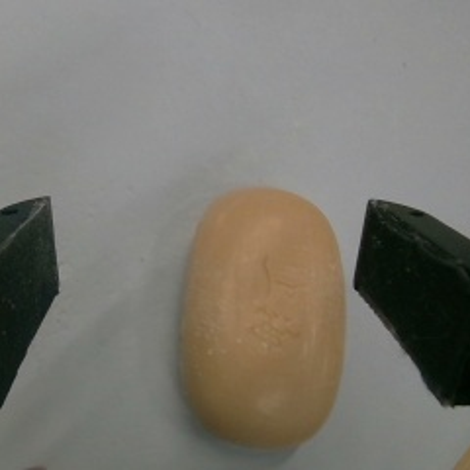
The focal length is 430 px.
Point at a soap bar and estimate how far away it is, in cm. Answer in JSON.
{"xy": [263, 314], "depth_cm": 14.2}
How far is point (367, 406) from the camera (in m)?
0.164
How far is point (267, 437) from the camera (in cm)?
13.8
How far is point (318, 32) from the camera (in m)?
0.208
